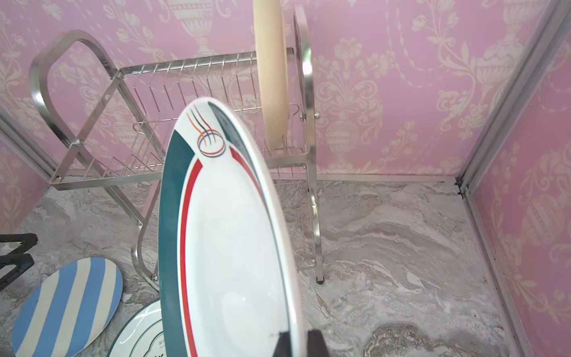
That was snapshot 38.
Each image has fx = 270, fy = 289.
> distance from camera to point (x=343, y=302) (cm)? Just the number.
50.9
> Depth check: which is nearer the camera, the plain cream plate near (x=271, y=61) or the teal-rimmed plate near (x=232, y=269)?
teal-rimmed plate
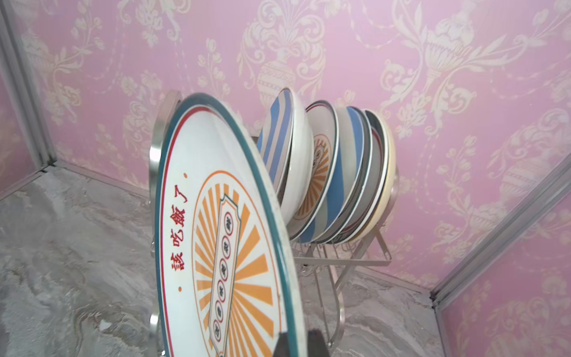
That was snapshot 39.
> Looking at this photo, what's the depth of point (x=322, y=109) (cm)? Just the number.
38.9
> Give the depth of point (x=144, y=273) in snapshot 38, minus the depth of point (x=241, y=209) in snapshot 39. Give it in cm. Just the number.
33.8
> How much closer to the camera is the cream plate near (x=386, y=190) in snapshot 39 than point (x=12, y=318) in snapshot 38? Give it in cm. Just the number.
24.1
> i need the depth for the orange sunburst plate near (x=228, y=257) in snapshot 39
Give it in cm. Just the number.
16.4
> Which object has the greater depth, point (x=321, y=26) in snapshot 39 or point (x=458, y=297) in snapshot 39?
point (x=458, y=297) in snapshot 39
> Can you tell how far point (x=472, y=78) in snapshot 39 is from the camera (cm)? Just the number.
48.5
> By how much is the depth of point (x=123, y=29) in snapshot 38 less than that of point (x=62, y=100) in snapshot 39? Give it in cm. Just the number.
17.1
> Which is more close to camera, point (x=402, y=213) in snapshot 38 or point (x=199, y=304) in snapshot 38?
point (x=199, y=304) in snapshot 38
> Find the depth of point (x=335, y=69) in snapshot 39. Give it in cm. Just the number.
53.5
